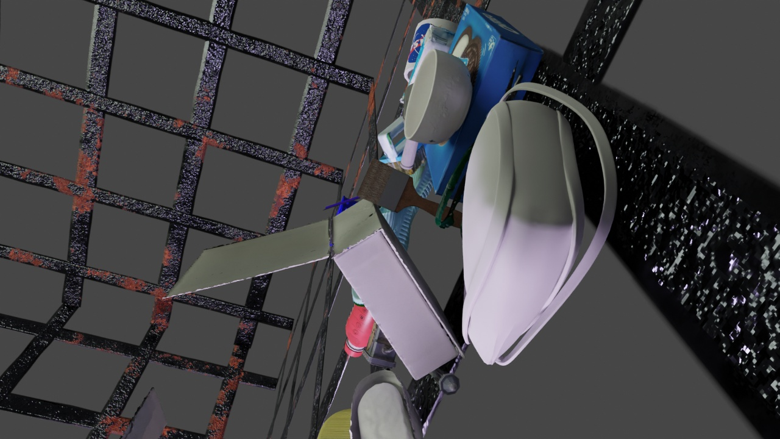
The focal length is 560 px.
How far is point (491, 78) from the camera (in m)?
0.695
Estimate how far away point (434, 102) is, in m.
0.602
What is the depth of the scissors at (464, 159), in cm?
58.6
